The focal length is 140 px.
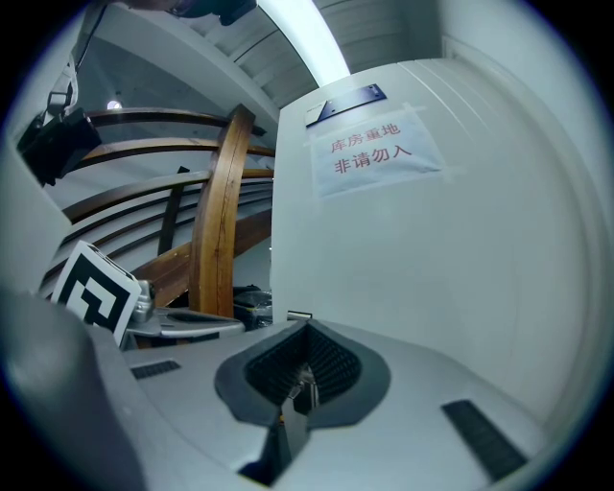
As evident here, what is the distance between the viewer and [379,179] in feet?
0.921

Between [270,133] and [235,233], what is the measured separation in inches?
33.65

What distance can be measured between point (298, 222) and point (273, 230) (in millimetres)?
87

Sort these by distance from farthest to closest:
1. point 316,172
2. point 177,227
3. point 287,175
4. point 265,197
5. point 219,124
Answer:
point 265,197
point 177,227
point 219,124
point 287,175
point 316,172

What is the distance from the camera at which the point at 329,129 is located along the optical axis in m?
0.369

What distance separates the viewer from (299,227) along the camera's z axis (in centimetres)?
36.5

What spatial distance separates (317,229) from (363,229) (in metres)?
0.106

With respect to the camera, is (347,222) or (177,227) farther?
(177,227)

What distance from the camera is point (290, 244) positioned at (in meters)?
0.373

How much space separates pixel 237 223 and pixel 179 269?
0.407 meters

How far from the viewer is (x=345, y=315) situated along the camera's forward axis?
0.275 meters

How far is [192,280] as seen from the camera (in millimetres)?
498

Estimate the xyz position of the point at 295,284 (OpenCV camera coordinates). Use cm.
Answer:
(-2.9, 9.3, 34.6)

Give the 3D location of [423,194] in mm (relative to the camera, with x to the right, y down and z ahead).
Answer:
(227, -103, 232)

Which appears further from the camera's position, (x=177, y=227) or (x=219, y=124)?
(x=177, y=227)

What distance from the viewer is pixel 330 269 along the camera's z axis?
1.011 feet

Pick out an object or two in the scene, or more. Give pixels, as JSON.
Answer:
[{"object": "small metal key", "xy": [304, 381]}]

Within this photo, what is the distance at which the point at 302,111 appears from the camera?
0.448 metres
